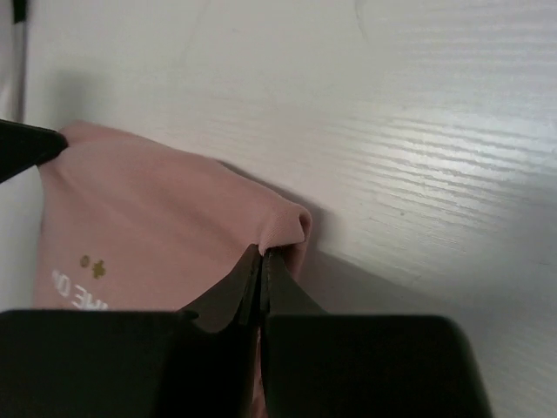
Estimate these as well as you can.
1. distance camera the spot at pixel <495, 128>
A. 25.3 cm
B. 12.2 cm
B.
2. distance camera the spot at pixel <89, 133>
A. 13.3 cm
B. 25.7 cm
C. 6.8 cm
B.
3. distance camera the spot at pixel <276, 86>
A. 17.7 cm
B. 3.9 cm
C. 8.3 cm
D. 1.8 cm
A.
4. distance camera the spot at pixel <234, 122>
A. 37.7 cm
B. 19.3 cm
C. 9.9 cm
B.
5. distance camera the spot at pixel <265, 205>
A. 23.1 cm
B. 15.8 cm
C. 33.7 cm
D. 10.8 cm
B.
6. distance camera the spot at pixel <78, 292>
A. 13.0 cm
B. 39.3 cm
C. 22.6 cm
C.
